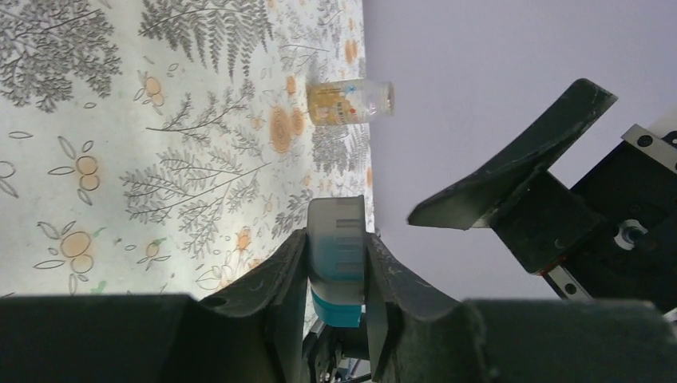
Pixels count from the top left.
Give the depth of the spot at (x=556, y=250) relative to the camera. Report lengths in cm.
19.3 cm
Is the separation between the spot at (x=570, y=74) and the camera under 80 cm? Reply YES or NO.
YES
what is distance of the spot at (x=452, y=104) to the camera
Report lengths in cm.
67.2 cm
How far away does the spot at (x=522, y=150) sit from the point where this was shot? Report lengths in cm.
18.5 cm
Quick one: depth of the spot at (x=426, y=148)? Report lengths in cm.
70.7 cm
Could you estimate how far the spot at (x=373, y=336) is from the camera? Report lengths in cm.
9.7 cm
